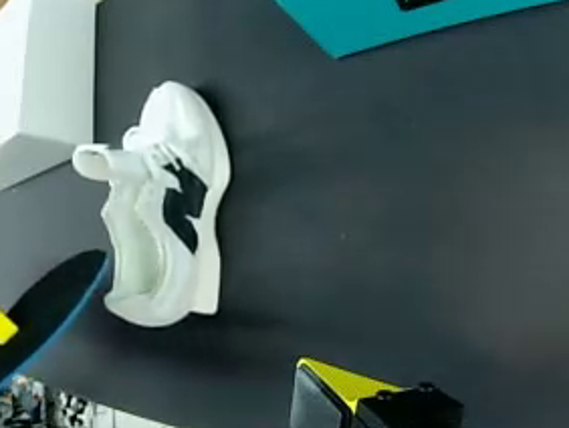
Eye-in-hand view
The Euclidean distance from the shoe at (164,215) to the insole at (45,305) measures 15 cm.
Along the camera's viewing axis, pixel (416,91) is 40 cm out.
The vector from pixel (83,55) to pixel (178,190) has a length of 38 cm.
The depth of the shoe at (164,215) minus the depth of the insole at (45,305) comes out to 9 cm.
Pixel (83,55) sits 63 cm from the camera.
